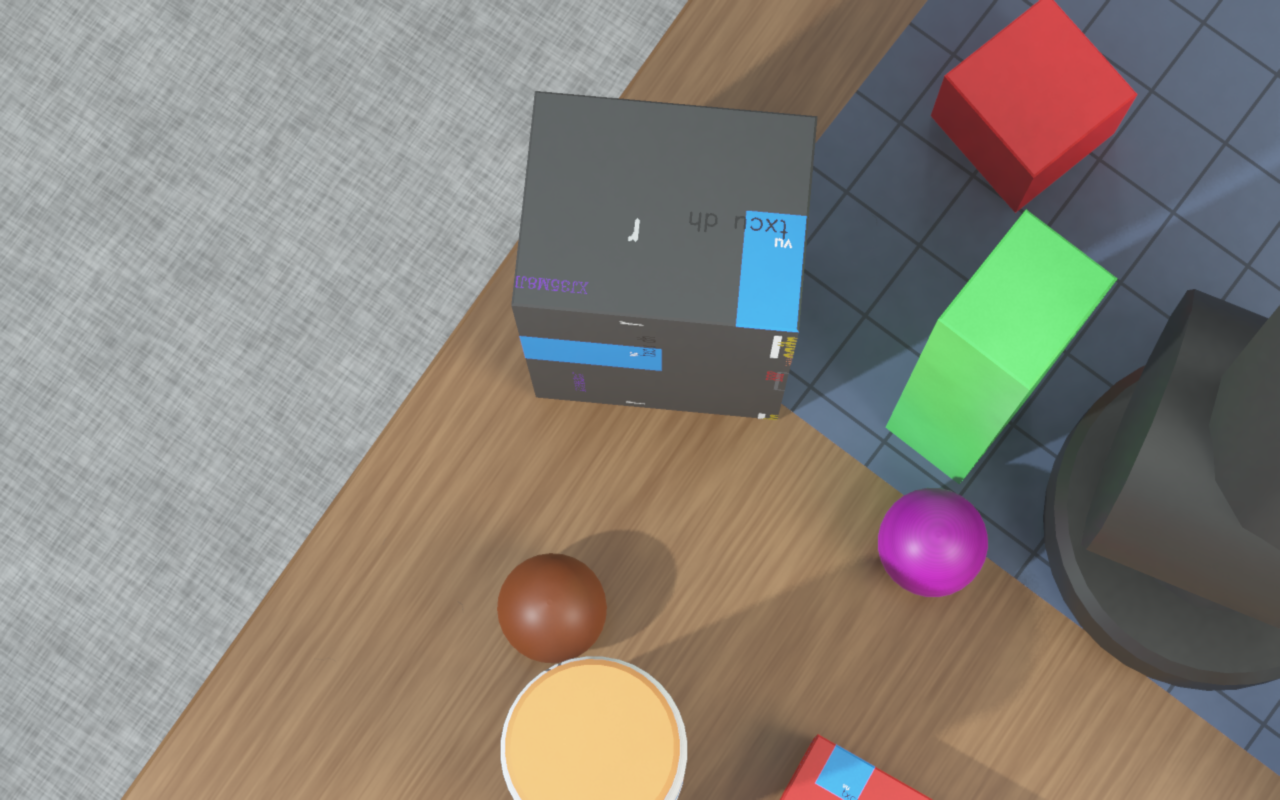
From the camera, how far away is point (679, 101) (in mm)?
960

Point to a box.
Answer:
(996, 344)

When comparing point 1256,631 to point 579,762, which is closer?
point 579,762

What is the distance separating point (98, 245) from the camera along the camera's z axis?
1791 millimetres

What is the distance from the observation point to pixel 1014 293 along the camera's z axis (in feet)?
2.48

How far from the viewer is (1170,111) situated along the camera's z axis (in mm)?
957

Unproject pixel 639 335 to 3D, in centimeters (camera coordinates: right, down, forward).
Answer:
(0.0, -2.1, 81.3)

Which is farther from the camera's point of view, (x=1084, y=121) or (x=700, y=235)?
(x=1084, y=121)

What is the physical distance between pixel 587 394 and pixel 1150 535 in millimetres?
231

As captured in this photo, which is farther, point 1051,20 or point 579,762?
point 1051,20

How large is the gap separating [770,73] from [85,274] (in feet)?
3.08

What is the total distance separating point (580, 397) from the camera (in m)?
0.93

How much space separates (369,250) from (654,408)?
2.895 ft

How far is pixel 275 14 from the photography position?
182.3cm

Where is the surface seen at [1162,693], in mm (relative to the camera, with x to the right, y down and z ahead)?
(192, 108, 916)

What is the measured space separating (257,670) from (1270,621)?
366 mm

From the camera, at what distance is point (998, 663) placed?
0.92 m

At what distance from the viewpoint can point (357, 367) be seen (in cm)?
177.2
